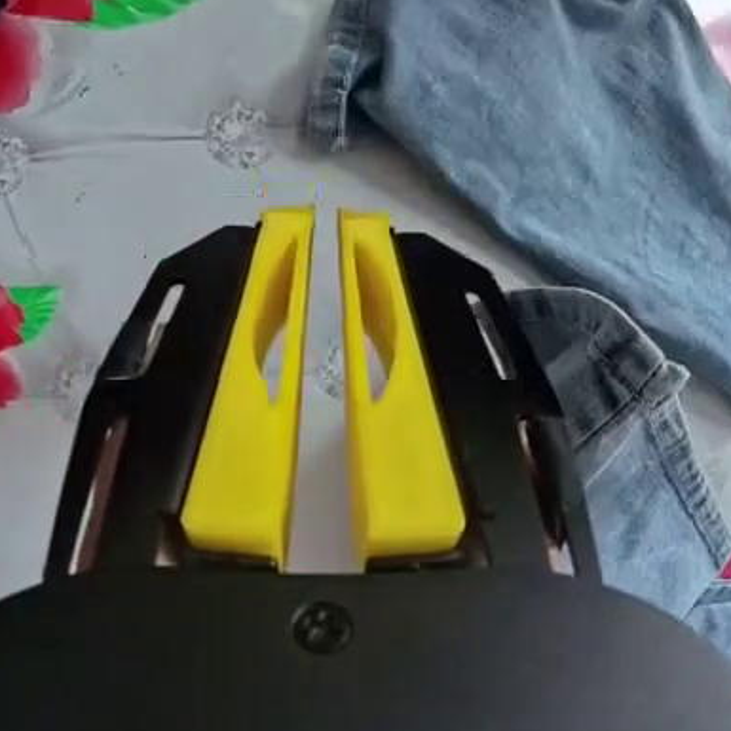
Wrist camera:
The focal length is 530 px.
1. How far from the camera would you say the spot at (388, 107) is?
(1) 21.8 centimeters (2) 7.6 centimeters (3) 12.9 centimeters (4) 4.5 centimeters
1
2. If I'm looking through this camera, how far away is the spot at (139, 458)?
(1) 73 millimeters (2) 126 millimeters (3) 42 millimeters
1
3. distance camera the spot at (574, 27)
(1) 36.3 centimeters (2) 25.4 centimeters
2
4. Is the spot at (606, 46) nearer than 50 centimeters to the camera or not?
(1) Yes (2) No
1
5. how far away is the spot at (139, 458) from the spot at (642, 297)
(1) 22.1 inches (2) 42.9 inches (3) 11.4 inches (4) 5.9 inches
3
